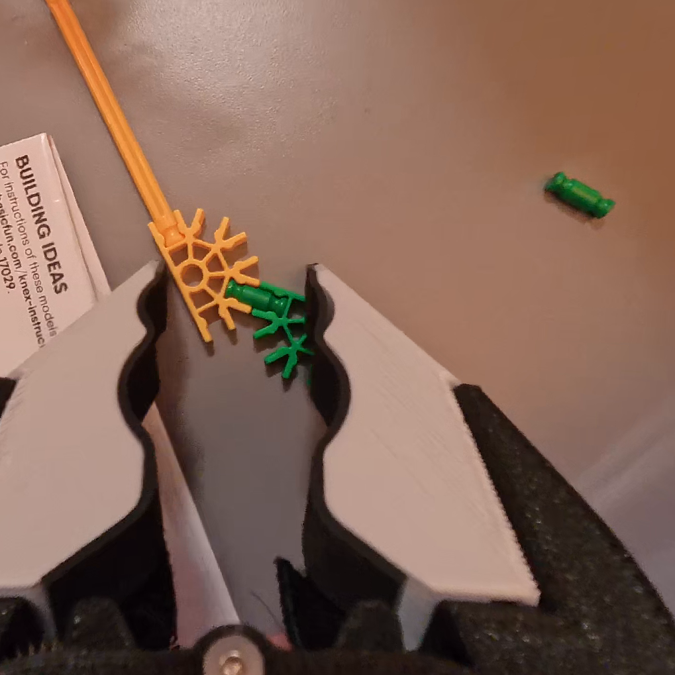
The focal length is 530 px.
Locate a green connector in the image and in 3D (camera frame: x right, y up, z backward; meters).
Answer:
[291,344], at (-0.015, -0.002, -0.151)

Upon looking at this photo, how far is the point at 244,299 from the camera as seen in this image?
0.149 meters

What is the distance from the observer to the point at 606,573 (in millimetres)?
72

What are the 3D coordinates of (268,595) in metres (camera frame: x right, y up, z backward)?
(-0.022, -0.074, -0.153)

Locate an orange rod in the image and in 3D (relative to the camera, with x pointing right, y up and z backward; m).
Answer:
(105, 109), at (-0.067, 0.065, -0.141)

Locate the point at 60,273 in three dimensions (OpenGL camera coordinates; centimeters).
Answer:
(-7.5, 1.7, -13.1)

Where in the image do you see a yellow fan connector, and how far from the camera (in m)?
(205, 274), 0.146 m

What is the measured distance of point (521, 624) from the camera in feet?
0.212

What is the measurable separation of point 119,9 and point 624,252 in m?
0.164

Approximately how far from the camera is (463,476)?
0.267 feet

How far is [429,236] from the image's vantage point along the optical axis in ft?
0.534

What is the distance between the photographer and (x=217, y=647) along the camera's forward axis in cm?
5.4

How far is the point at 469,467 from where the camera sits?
8.3 cm

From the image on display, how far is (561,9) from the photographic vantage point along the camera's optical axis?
0.557ft

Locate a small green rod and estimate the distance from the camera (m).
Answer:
(579,195), 0.164 m
